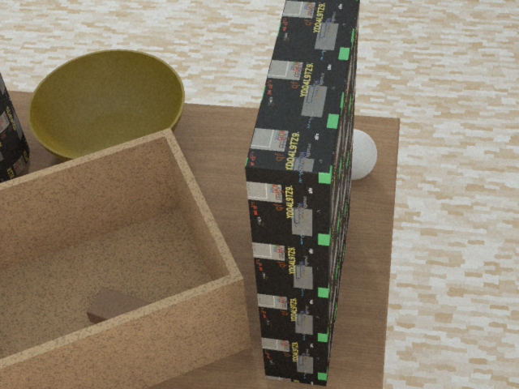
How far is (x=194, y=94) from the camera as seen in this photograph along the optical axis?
2.324 meters

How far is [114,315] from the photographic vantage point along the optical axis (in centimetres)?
84.1

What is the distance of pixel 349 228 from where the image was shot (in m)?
0.922

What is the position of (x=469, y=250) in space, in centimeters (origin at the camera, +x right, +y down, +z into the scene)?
(47.9, 12.8, 195.2)

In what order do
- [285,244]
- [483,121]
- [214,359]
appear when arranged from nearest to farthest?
[285,244] < [214,359] < [483,121]

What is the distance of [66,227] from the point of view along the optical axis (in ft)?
2.949

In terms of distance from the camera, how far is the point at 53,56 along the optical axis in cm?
245.3

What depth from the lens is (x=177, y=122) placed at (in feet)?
3.160

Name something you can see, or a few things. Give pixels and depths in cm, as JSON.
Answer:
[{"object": "box", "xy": [303, 185], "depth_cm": 58.3}]

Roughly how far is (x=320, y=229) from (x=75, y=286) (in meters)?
0.366

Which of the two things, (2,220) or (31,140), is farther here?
(31,140)

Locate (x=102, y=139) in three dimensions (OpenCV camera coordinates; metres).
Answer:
(-0.187, -0.065, 1.020)

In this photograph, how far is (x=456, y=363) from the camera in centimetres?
177.5

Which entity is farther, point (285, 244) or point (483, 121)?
point (483, 121)

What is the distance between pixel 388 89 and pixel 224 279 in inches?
64.43

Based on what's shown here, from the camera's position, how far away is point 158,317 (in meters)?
0.737

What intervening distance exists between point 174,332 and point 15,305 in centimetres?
20.8

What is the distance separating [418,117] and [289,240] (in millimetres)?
1656
